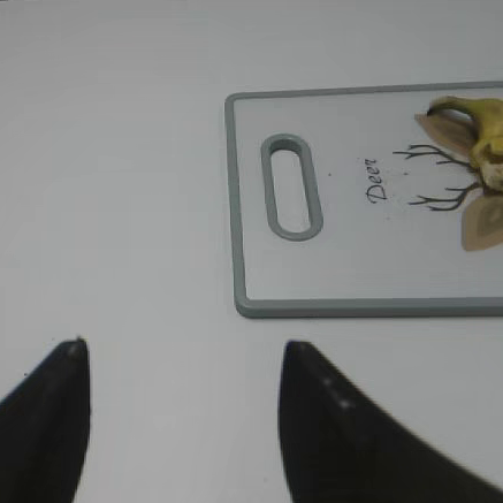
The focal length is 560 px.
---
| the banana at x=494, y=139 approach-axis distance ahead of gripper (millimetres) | 322 |
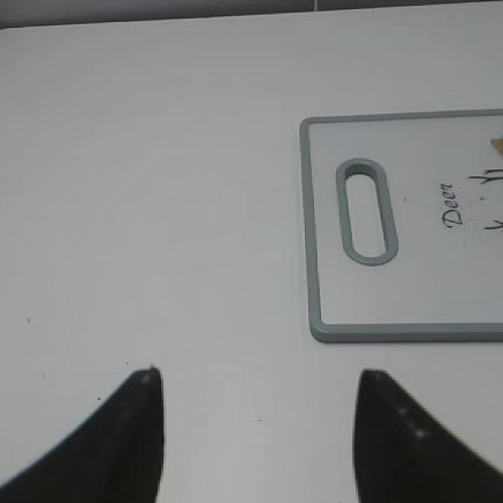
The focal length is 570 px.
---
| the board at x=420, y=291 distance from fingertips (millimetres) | 296 |
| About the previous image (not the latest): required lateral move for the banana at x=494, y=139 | right |
